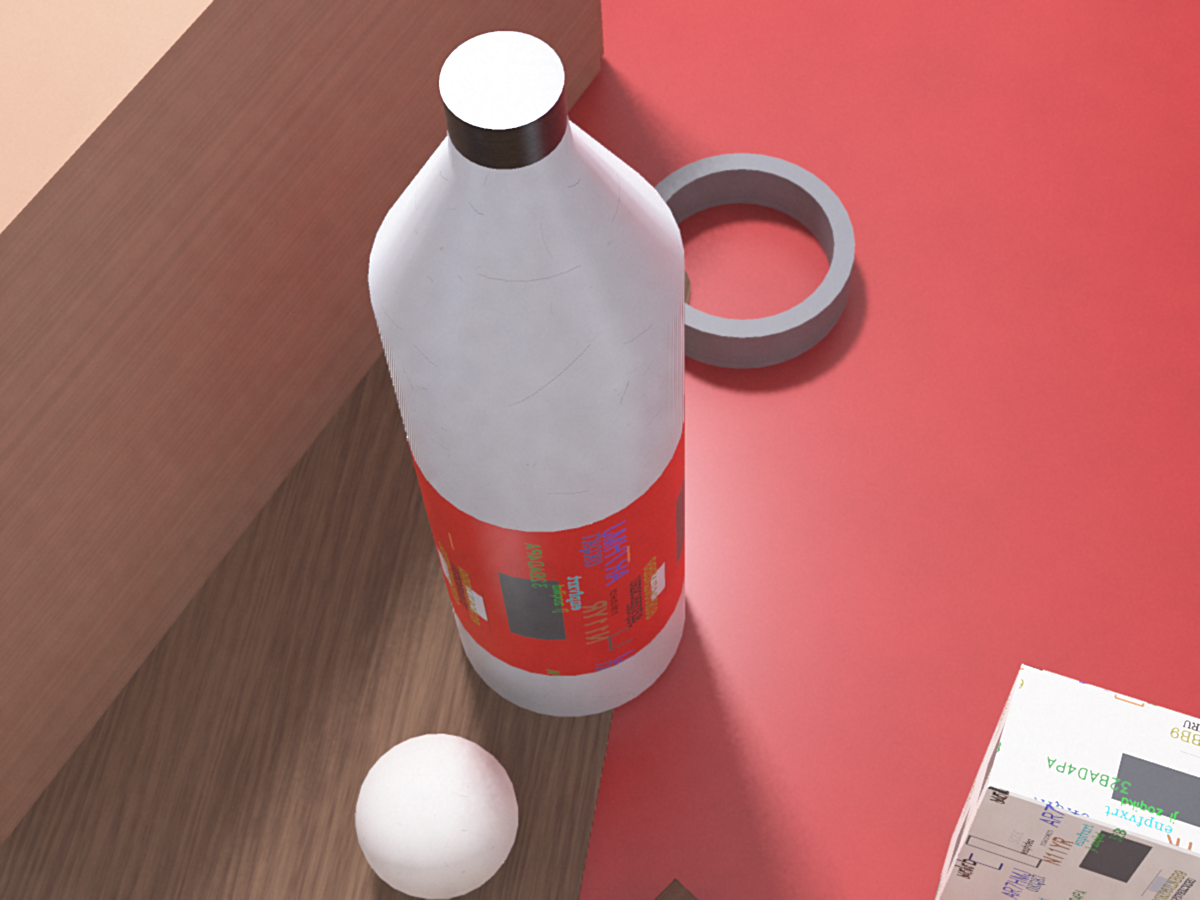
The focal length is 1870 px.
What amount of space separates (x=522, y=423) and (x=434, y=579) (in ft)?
0.768

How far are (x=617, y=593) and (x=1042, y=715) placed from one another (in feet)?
0.500

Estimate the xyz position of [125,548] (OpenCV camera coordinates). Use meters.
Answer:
(-0.169, 0.035, 0.667)

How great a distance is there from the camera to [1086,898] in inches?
22.21

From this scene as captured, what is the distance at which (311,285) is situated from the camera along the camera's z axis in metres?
0.701

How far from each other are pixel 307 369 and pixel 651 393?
241 millimetres

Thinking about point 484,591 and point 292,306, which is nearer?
point 484,591

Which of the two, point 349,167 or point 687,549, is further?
point 687,549

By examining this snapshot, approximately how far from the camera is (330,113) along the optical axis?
2.149ft

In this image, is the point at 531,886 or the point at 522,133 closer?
the point at 522,133

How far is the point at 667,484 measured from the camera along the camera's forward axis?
0.586m

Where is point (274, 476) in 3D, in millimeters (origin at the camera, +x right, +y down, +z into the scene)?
(-130, 11, 747)

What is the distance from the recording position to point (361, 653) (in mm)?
718

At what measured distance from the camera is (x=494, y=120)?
0.445 meters

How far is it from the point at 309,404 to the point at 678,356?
0.250 metres

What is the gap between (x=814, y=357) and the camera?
776 millimetres

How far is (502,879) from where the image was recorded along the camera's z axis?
2.207ft
